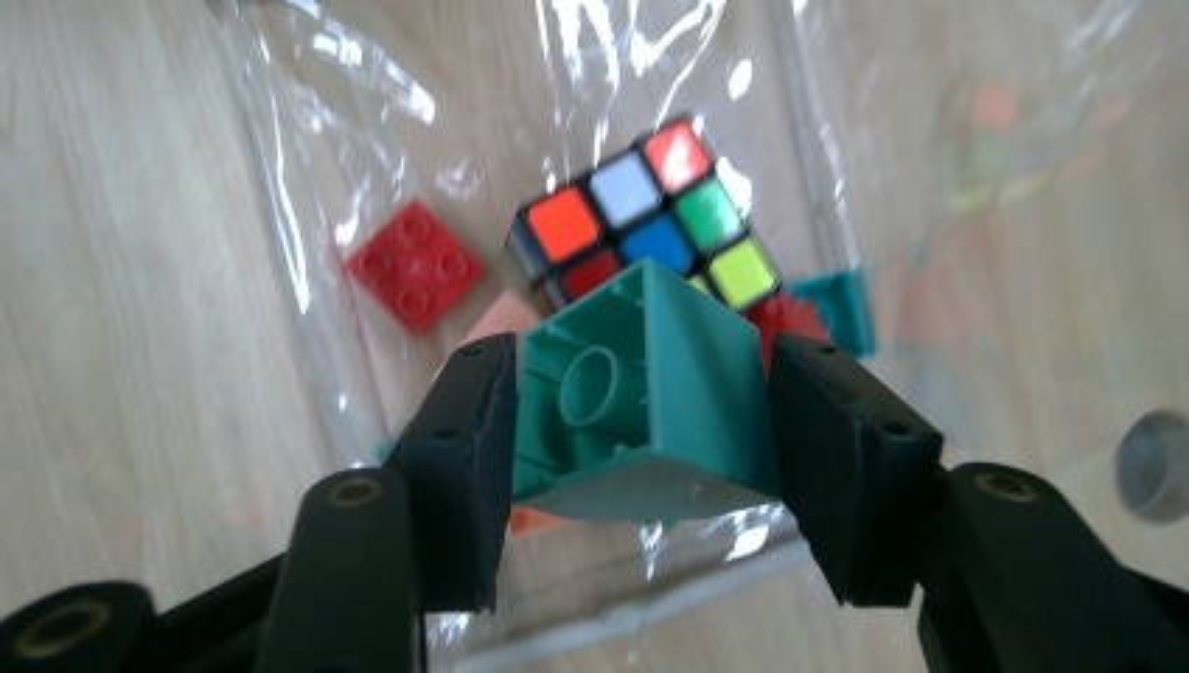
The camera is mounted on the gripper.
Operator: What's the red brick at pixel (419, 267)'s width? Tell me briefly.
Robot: 3.2 centimetres or so.
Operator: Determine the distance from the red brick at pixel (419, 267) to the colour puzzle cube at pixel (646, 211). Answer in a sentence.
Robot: It comes to 7.4 centimetres.
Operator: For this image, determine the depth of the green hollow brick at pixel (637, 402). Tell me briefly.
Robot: About 8.0 centimetres.
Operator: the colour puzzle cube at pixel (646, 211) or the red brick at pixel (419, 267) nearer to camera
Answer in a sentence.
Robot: It's the colour puzzle cube.
